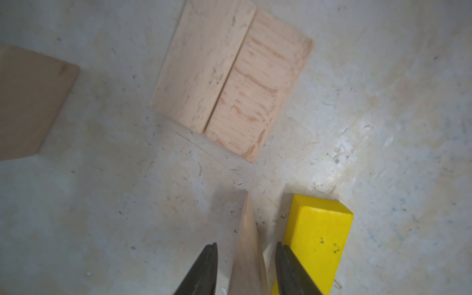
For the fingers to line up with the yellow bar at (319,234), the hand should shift 41 millimeters to the right.
